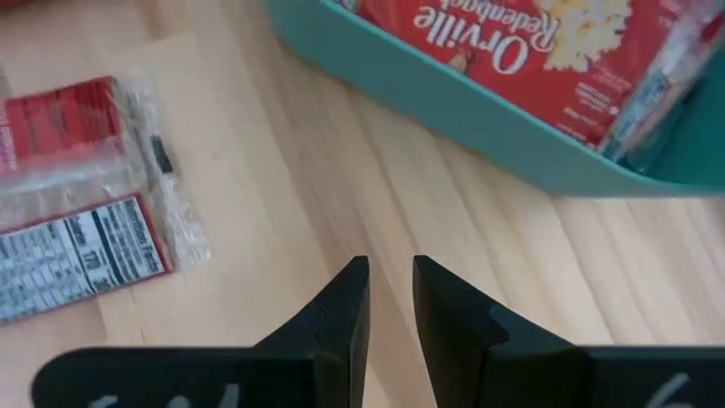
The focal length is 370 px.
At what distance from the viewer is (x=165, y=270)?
183mm

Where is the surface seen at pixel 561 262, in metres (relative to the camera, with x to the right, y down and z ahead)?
(0.125, 0.035, 0.226)

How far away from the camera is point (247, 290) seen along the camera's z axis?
196 millimetres

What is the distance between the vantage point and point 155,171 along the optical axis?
0.617ft

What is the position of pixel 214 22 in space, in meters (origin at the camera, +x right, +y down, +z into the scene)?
(-0.082, -0.103, 0.204)

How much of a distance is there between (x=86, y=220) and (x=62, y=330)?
55 millimetres

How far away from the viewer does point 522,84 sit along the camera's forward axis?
0.168 metres

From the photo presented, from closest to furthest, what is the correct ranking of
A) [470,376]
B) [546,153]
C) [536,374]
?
[536,374] → [470,376] → [546,153]

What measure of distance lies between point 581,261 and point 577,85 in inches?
4.51

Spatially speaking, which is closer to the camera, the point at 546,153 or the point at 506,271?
the point at 546,153

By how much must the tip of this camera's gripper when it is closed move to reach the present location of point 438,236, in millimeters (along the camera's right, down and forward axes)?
(35, -1, 104)

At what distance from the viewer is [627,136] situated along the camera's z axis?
179mm

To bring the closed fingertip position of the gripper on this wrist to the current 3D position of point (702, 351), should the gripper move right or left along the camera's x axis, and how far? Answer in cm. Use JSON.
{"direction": "right", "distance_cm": 2.3}

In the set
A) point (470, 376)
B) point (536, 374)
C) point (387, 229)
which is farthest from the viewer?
point (387, 229)

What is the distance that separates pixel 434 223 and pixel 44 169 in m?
0.198

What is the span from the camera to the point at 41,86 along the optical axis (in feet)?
0.603

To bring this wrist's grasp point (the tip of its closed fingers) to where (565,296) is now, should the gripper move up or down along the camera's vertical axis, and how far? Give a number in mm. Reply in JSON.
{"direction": "down", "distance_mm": 37}

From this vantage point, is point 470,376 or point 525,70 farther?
point 525,70

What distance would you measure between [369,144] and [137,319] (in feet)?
0.498

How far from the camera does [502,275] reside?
218mm

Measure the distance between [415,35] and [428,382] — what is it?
0.179 metres

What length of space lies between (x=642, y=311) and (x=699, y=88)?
13.6cm

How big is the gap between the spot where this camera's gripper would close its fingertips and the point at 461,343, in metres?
0.039

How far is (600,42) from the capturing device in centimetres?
17.0

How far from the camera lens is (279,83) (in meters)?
0.207

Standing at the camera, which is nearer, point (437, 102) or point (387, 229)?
point (437, 102)

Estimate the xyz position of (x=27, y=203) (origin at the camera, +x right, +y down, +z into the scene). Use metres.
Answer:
(-0.154, -0.001, 0.168)
